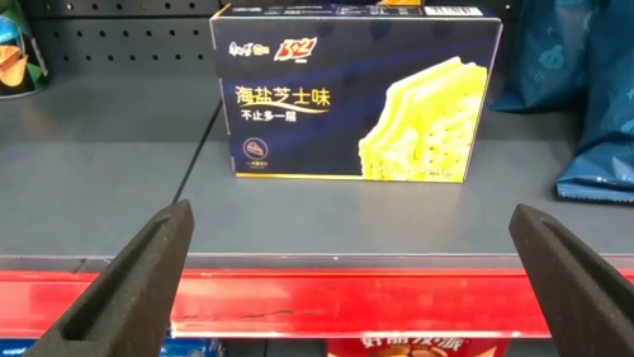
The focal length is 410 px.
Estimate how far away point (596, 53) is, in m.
0.34
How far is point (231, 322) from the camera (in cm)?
25.2
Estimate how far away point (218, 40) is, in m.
0.26
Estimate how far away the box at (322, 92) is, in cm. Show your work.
Real size: about 18.1 cm
Edges: (222, 91), (483, 94)
Apparent size = sqrt((483 - 222)^2 + (94 - 91)^2) = 261 px
Depth = focal length * real size / apparent size = 410 * 18.1 / 261 = 28.4 cm
